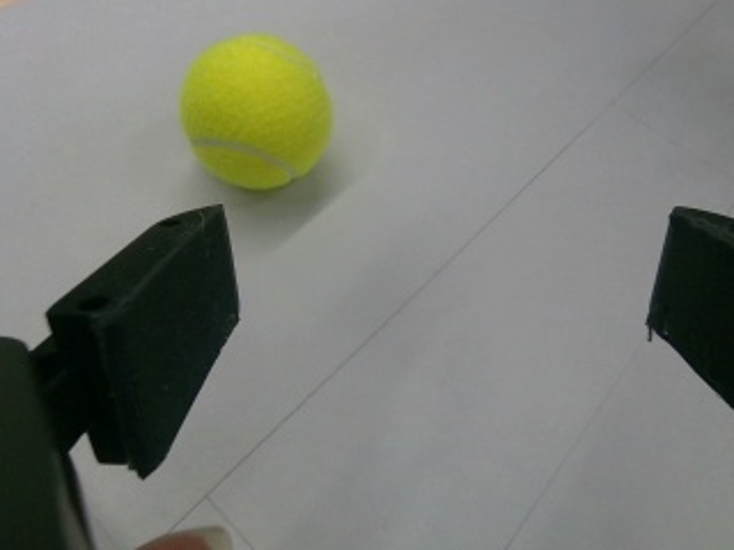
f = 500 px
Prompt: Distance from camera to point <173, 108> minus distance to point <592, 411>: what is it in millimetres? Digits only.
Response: 74

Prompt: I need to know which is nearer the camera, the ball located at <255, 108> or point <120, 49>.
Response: ball located at <255, 108>

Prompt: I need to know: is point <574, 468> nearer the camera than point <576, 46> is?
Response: Yes.

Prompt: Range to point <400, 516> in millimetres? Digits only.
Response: 180

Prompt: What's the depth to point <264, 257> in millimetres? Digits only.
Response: 232

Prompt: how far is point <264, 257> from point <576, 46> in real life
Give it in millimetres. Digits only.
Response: 259

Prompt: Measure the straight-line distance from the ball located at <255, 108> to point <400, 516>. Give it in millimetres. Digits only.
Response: 166

